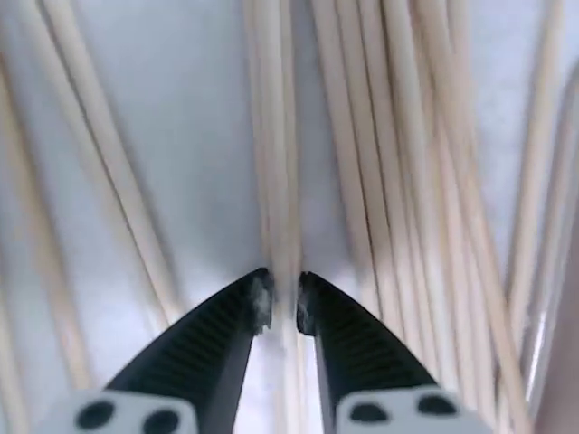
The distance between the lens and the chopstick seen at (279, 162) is 11.8 centimetres.
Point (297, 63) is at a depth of 11.2 centimetres.
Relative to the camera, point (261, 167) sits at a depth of 11.8 centimetres.
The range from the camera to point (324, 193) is 12.4 centimetres.
